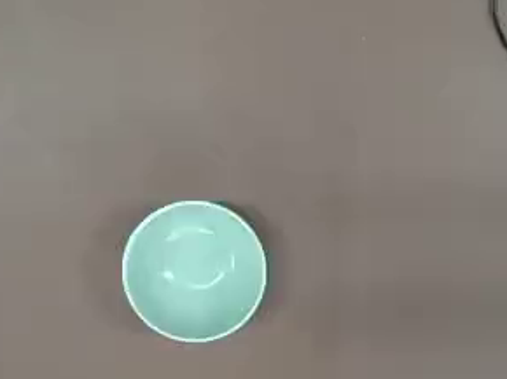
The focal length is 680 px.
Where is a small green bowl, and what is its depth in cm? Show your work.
Pixel: (194, 261)
Opposite edges: (123, 271), (266, 271)
Size in pixels = 266 - 123 = 143 px
True size: about 12.2 cm
Distance = focal length * true size / size in pixels = 680 * 12.2 / 143 = 58.0 cm
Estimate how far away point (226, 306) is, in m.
0.593
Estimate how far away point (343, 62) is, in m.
0.589
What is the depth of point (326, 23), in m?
0.582
